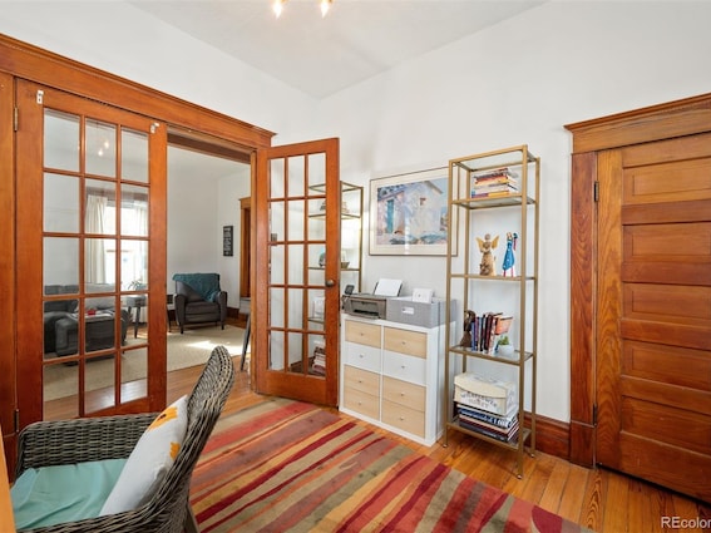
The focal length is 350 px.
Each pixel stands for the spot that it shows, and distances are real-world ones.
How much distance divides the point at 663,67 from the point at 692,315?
1330mm

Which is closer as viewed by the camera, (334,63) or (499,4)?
(499,4)

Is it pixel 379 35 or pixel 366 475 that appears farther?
pixel 379 35

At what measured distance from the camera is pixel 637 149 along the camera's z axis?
202cm

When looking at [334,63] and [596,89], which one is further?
[334,63]

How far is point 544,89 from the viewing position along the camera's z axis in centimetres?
232

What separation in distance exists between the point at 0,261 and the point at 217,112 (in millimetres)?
1751

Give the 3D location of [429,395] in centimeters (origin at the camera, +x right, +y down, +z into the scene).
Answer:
(48, 86, 236)

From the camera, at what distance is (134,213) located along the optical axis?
237cm

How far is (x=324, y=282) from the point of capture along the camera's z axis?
2.94m

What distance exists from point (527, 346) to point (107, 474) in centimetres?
234

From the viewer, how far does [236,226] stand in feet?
21.8

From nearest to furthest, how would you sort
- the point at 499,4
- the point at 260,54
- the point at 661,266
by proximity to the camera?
the point at 661,266 < the point at 499,4 < the point at 260,54

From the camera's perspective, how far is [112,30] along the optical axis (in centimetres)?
222

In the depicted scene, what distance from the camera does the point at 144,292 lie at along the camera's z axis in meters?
2.42

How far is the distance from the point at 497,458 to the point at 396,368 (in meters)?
0.81

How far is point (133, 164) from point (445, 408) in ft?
8.97

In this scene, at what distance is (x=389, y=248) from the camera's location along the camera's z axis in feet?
9.90

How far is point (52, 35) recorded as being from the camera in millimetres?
1980

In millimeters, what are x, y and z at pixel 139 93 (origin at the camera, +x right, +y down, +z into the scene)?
(-1489, -1191, 2360)

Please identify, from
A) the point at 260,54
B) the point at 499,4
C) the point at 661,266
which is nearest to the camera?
the point at 661,266

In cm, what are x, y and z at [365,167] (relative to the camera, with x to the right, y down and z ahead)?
(8, -90, 318)

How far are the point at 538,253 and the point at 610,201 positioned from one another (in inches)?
18.7
